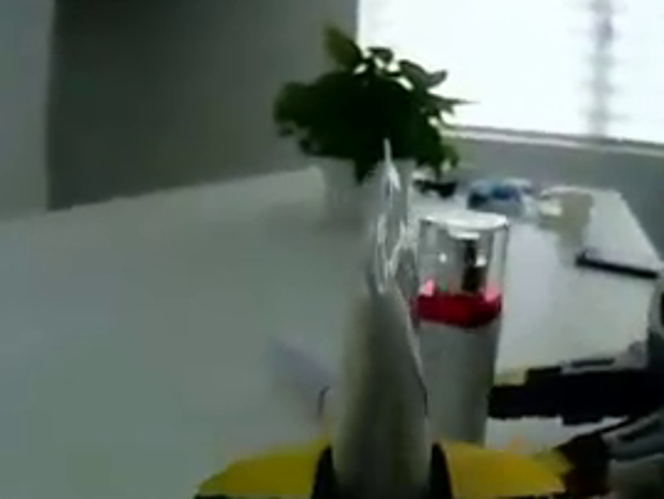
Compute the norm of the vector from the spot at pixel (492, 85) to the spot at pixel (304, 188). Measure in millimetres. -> 1303 mm
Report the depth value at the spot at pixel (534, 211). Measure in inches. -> I'd estimate 45.3 in.
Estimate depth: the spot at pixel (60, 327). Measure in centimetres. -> Depth: 48.9 cm.
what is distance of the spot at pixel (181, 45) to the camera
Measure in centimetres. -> Around 284.2 cm.
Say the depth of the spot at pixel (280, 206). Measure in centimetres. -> Around 116.1 cm.
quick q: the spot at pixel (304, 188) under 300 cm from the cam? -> Yes.
